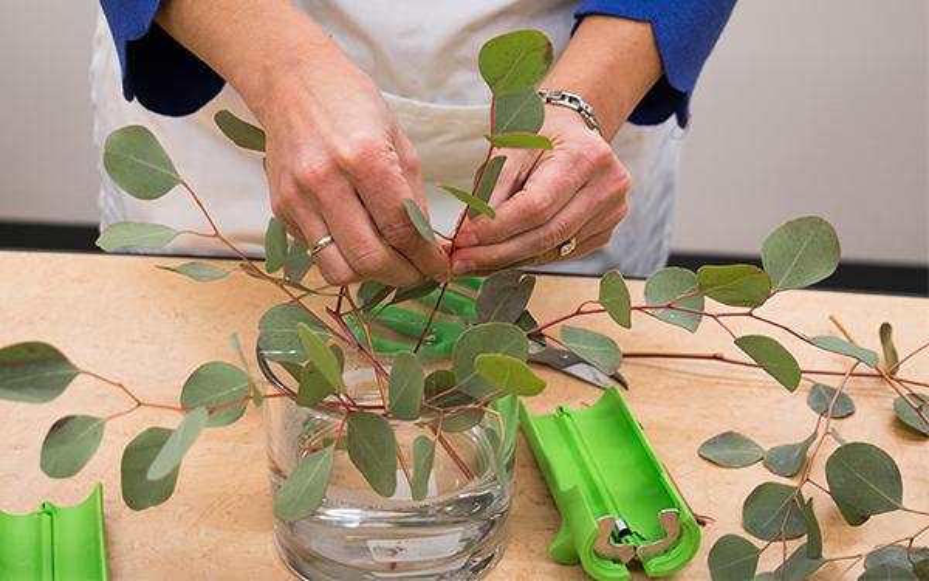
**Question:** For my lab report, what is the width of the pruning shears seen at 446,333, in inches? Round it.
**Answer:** 2 inches

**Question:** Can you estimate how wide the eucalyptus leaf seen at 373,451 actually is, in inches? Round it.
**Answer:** 1 inch

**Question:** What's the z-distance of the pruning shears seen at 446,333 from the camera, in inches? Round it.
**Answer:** 31 inches

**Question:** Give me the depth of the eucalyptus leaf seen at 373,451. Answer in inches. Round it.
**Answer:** 26 inches

